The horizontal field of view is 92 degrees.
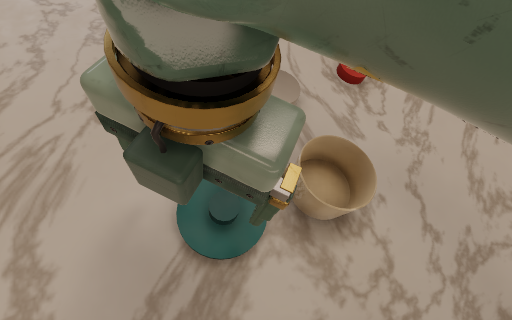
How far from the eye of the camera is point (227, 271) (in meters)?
0.279

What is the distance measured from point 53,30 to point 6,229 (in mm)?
317

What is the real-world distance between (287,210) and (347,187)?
0.094m

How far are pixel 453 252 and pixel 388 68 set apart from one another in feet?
1.312

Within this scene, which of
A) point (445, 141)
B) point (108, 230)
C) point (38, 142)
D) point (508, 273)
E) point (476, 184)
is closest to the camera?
point (108, 230)

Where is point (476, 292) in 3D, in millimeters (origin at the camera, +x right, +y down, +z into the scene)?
(285, 171, 321)

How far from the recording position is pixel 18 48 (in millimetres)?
368

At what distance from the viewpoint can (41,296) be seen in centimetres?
23.9

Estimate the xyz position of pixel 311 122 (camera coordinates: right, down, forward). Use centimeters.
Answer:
(9.0, -6.1, 40.5)

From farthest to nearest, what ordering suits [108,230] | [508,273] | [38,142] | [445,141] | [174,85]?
[445,141] > [508,273] > [38,142] > [108,230] > [174,85]

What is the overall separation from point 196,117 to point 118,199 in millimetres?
256

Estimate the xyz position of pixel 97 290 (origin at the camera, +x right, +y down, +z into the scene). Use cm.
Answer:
(-15.9, 13.1, 24.9)

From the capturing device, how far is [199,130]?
10.3 cm

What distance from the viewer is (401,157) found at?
15.93 inches

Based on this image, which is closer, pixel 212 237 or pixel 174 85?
pixel 174 85

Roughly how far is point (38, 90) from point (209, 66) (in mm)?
389

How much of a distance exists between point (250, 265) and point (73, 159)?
251mm

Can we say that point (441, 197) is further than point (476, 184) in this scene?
No

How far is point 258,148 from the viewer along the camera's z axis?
0.118 meters

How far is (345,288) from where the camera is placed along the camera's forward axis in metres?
0.293

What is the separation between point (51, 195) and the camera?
28.2 cm

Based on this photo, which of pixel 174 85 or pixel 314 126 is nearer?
pixel 174 85

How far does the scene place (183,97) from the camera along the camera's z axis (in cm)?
9.2
